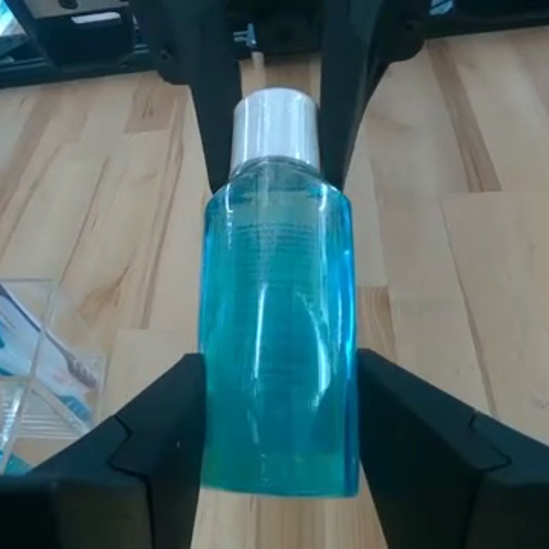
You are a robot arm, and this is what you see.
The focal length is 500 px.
check: width of the bottle < 1 cm? True or false? -> false
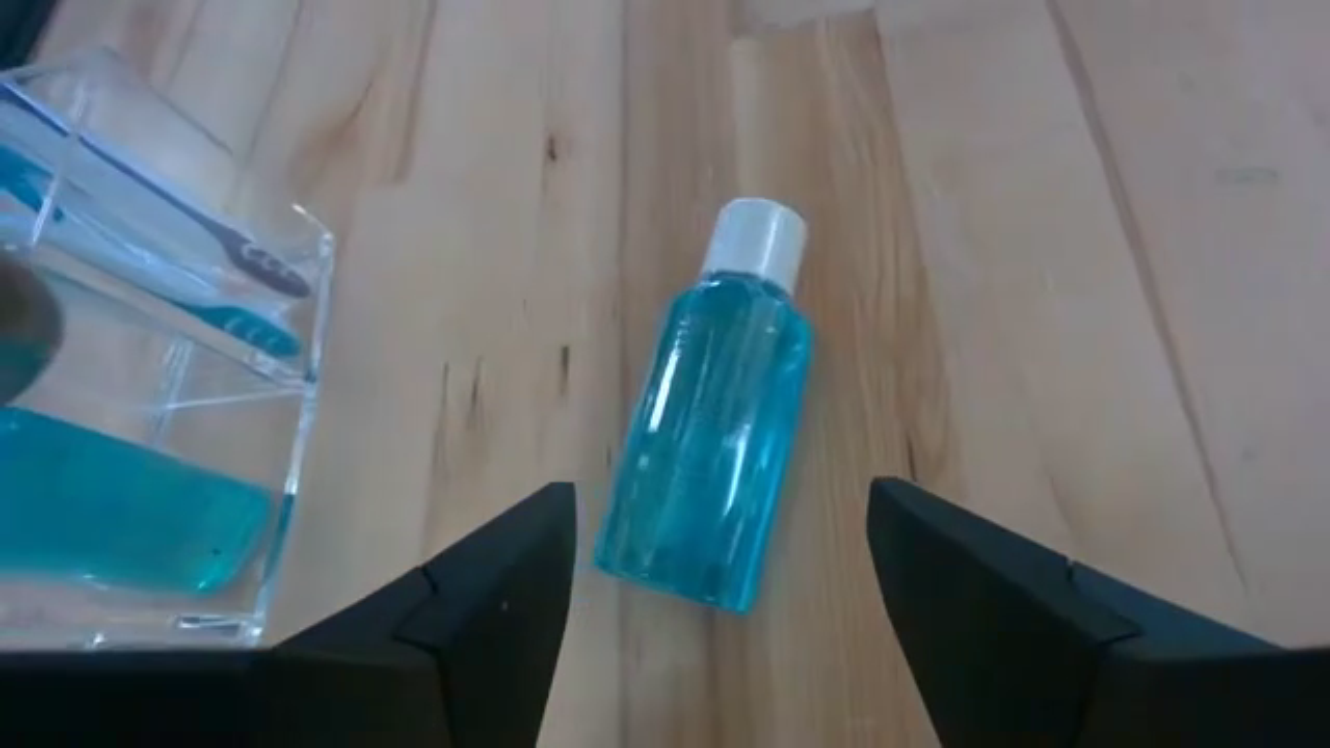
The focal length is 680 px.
check: width of the small teal bottle < 5 cm? True or false? -> true
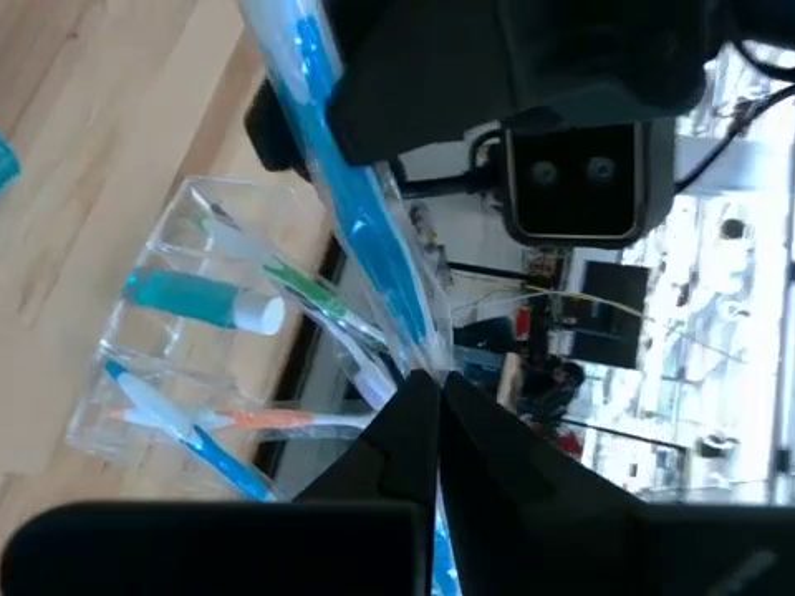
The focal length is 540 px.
check: width of the teal tube < 1 cm? True or false? -> false
